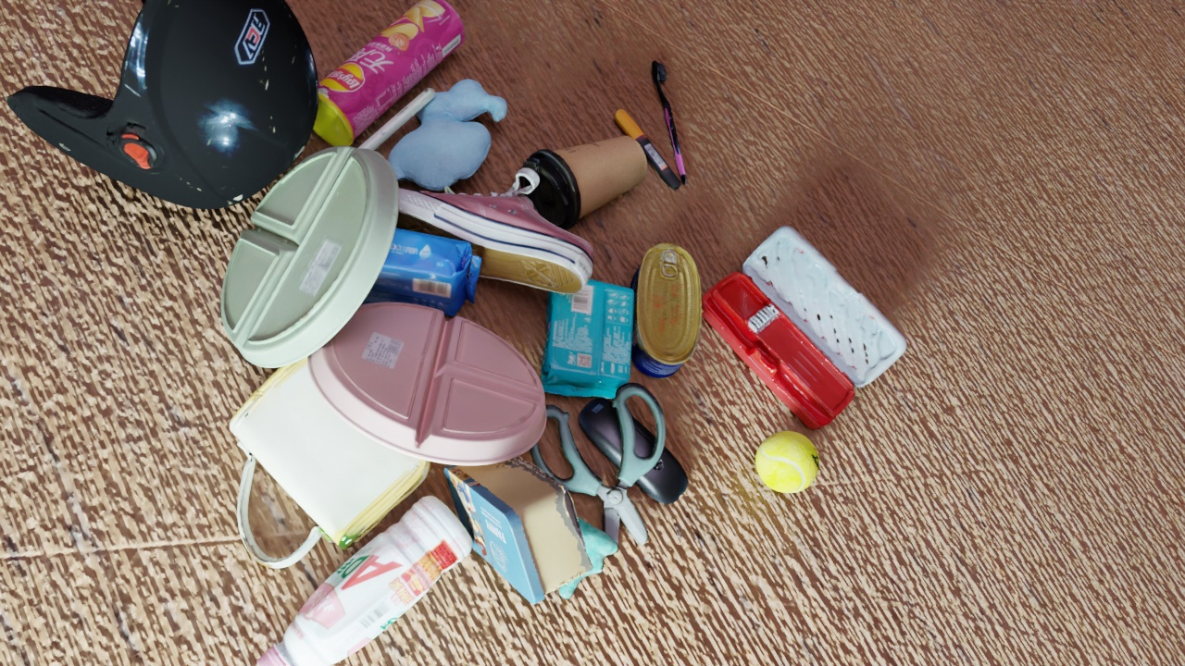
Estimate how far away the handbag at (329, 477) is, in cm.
78.3
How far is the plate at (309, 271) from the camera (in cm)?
79.3
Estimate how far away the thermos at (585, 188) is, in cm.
96.9
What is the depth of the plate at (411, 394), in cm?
79.1
